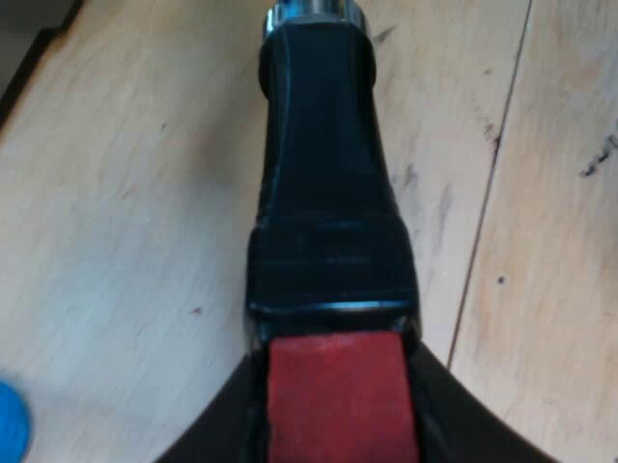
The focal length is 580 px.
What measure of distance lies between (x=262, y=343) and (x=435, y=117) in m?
0.27

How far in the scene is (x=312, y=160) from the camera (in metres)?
0.10

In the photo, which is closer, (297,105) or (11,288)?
(297,105)

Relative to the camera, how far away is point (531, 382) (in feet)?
0.93

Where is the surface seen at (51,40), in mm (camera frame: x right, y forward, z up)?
(-144, 322, 113)

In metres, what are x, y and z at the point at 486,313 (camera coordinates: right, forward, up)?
(0.084, 0.292, -0.034)

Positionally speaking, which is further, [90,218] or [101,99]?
[101,99]

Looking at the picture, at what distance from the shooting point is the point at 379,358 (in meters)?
0.08

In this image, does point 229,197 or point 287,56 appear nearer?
point 287,56

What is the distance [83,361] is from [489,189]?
0.22 meters

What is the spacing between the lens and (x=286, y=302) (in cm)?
8.2

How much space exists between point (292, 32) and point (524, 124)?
246mm

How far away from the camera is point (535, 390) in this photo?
281 mm

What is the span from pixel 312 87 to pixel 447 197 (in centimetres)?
21.3

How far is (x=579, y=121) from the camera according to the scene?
1.112ft

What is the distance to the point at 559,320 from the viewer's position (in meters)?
0.29

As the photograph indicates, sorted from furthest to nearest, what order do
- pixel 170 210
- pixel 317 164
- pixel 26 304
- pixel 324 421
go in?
pixel 170 210 > pixel 26 304 > pixel 317 164 > pixel 324 421

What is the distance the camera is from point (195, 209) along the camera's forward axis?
0.30 metres

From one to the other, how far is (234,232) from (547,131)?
0.19 metres

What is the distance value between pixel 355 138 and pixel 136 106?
0.24 meters

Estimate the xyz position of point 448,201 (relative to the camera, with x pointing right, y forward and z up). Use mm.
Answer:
(70, 313, 24)

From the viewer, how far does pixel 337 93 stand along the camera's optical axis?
4.36 inches

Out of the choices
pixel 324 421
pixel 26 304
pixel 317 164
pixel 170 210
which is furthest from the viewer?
pixel 170 210
